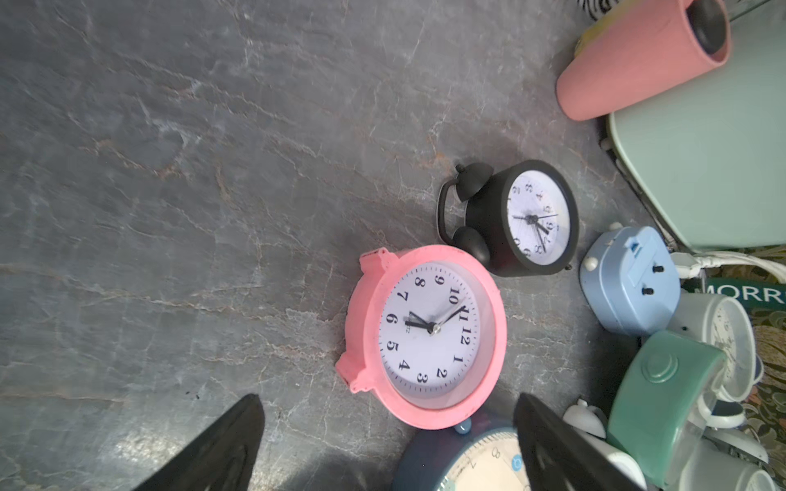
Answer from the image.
Operator: Which direction must the small black alarm clock at (520, 230) be moved, horizontally, to be centred in the photograph?
Robot: left
Operator: To be placed on the pink alarm clock at (427, 324), does the small black alarm clock at (520, 230) have to go down or up in the frame?
Robot: down
